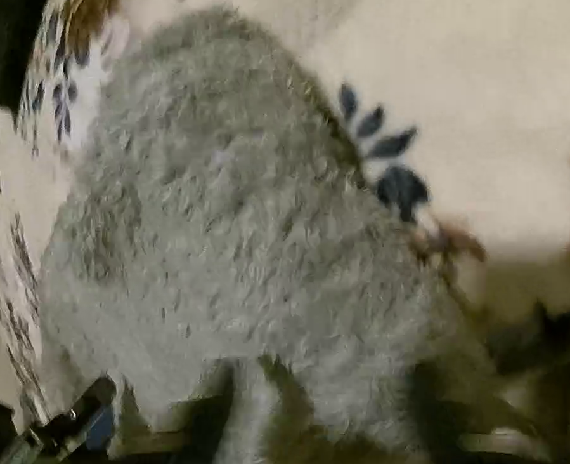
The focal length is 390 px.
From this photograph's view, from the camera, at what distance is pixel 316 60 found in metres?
0.168

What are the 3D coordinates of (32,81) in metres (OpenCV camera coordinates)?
(-0.385, -0.233, 0.473)

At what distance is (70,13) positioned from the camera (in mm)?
342

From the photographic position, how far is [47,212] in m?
0.478

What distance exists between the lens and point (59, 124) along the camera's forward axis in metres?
0.394

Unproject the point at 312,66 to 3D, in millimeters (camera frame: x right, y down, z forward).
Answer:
(11, -77, 170)

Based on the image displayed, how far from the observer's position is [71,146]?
0.371 metres

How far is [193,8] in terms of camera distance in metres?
0.210

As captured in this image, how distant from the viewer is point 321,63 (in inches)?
6.59

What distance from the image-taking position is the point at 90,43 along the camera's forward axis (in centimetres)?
30.9

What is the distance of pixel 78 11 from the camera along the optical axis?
324 millimetres

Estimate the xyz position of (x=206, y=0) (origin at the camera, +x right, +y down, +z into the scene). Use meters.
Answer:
(-0.049, -0.139, 0.203)
